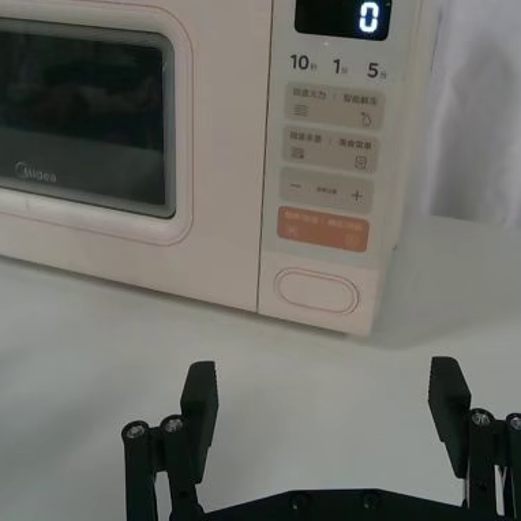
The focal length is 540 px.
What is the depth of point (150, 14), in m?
0.319
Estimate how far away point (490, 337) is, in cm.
39.7
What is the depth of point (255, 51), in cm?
31.0
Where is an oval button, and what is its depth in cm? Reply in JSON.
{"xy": [318, 288], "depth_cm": 35.5}
